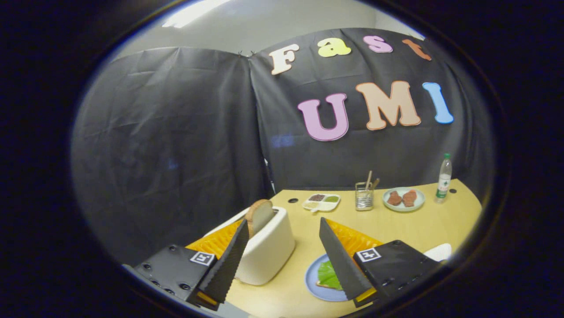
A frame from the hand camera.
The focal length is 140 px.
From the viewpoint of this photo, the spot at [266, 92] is 0.982 m away.
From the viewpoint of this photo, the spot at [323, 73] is 0.759 m away.
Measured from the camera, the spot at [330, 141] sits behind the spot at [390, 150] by 0.184 m.
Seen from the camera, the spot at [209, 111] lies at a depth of 0.712 m.
